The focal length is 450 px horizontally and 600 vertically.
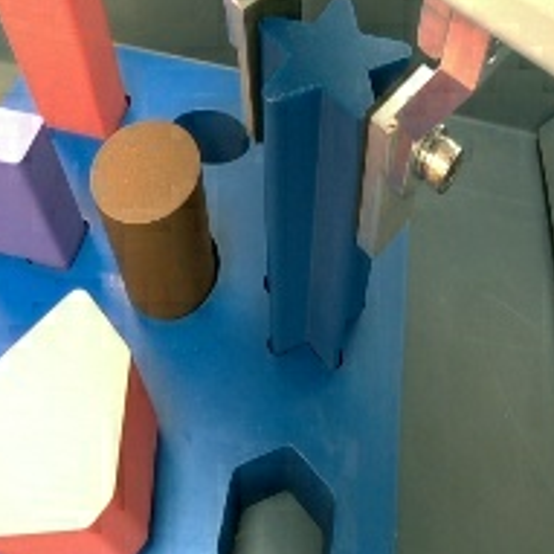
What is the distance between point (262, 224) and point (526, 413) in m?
0.160

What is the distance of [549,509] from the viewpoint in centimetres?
21.6

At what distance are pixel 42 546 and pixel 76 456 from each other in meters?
0.022

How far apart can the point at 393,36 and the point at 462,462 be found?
21.8cm

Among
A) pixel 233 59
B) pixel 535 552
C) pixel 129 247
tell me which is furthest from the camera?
pixel 233 59

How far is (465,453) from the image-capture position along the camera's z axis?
227 mm

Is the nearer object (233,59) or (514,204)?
(514,204)

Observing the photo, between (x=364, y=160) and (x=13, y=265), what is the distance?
0.569 ft

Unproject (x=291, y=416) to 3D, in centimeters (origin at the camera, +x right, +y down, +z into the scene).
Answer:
(0.6, 4.2, 18.4)

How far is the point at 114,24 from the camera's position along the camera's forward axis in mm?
356

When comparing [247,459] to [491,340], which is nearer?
[247,459]

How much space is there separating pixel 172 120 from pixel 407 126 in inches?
7.00

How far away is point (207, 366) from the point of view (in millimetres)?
192

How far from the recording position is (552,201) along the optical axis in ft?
0.949

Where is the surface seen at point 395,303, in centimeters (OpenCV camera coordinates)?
(5.5, 0.9, 20.6)

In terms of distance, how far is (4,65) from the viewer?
346 mm

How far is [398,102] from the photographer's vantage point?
106mm

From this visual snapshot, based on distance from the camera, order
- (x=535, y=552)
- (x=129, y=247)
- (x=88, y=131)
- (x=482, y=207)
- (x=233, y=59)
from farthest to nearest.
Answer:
1. (x=233, y=59)
2. (x=482, y=207)
3. (x=88, y=131)
4. (x=535, y=552)
5. (x=129, y=247)

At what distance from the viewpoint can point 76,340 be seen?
0.460ft

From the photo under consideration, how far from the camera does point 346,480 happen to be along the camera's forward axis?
17.3 cm

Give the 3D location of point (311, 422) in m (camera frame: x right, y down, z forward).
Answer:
(0.014, 0.043, 0.182)

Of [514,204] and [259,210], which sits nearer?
[259,210]

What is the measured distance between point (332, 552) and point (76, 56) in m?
0.196
